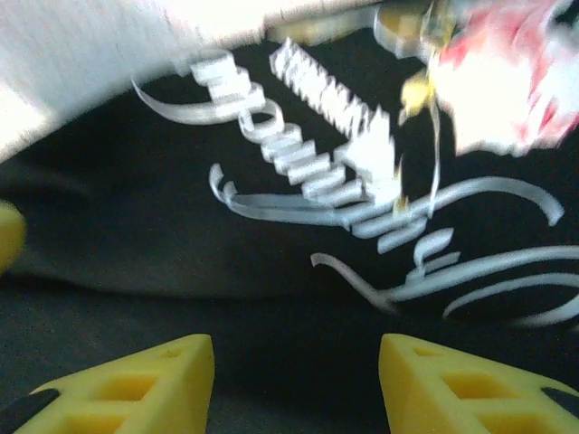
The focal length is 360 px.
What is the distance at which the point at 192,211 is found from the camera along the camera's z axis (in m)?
0.138

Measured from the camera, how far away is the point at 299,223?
0.128 metres

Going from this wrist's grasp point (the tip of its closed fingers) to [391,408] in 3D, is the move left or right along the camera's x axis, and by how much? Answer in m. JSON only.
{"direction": "right", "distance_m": 0.023}

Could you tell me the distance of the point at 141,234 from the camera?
136mm

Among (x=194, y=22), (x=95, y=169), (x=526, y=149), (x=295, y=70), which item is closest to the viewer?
(x=526, y=149)

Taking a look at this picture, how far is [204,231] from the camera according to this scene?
0.132m

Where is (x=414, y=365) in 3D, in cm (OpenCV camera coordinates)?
(2.5, 2.9, 7.1)

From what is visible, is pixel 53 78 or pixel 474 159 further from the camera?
pixel 53 78

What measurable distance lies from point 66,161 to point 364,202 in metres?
0.139

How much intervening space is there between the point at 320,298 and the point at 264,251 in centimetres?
2.6

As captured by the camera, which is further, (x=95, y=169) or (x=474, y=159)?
(x=95, y=169)

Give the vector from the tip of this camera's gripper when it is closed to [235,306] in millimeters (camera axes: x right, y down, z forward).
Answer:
(-21, -4, 31)

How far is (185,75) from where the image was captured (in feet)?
0.499

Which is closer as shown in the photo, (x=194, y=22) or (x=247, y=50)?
(x=247, y=50)

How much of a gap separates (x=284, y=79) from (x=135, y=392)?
0.117m

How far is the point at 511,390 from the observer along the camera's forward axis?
0.062 m

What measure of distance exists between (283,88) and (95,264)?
0.328 ft

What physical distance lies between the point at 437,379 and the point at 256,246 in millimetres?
76

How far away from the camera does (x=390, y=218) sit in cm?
12.1

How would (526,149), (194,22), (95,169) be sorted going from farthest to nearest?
1. (194,22)
2. (95,169)
3. (526,149)

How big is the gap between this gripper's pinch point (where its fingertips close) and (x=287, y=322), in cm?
2.5

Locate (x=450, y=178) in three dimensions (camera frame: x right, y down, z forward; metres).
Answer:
(0.055, -0.014, 0.120)

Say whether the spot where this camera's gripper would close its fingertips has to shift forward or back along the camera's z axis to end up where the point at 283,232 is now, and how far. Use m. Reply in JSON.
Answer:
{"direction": "forward", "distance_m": 0.034}

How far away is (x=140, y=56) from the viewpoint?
212mm

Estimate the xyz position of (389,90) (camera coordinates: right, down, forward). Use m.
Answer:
(0.036, -0.047, 0.129)

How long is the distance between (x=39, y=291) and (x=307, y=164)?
116 millimetres

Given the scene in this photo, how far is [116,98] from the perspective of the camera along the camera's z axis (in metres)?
0.166
